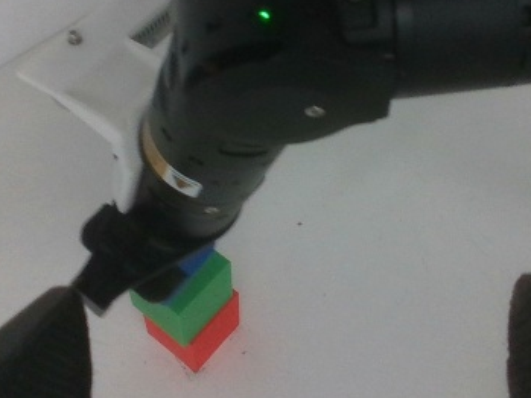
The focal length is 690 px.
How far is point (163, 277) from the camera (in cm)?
36.1
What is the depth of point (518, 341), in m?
0.113
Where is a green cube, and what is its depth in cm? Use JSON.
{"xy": [181, 315], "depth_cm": 43.5}
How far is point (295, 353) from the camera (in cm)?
51.8
